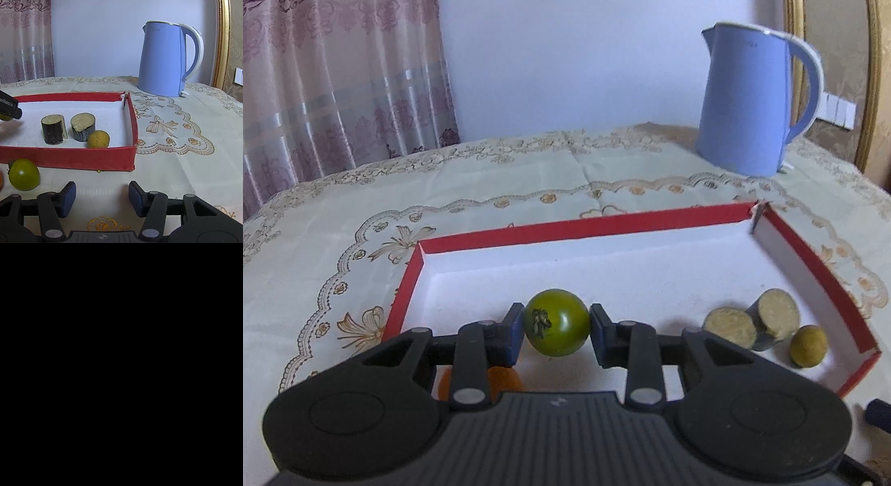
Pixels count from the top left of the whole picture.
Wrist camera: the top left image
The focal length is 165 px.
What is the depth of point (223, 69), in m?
0.639
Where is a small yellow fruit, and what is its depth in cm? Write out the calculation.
Position in the image: (98, 139)
Edges: (87, 139), (110, 139)
Apparent size = 110 − 87 = 23 px
Actual size ≈ 2.9 cm
Depth = focal length × actual size / apparent size = 165 × 2.9 / 23 = 20.8 cm
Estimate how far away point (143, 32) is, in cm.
86.7
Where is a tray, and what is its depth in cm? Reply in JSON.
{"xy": [51, 156], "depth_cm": 17.8}
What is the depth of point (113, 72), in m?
1.122
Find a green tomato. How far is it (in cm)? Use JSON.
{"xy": [23, 174], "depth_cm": 15.3}
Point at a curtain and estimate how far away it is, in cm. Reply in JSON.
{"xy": [4, 43], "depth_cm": 81.2}
